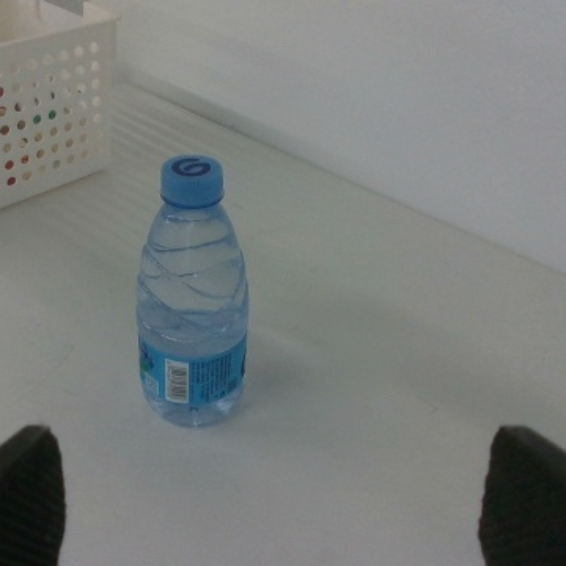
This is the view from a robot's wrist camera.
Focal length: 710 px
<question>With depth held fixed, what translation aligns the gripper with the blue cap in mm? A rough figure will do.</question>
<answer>31 left, then 4 up</answer>
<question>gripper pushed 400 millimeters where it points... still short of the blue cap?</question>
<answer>No</answer>
